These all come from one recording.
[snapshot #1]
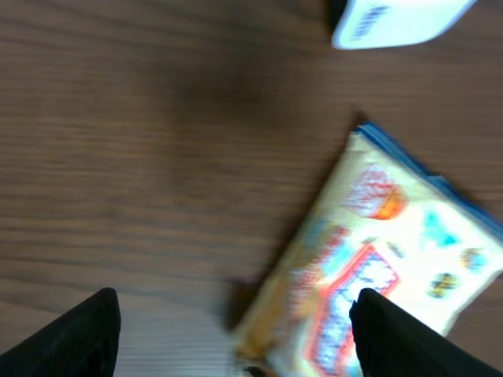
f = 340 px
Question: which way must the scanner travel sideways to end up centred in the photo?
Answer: Left

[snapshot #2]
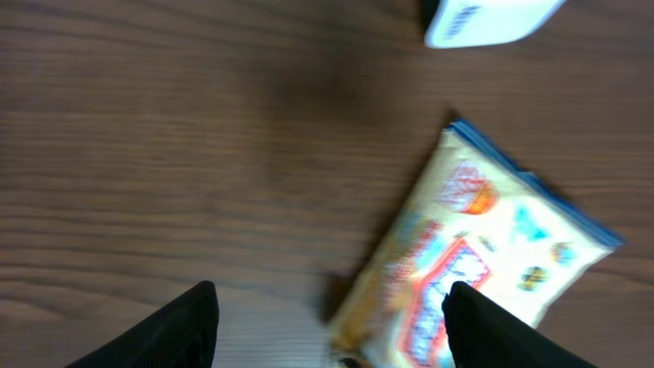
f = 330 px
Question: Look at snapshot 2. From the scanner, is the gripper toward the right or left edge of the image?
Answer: Left

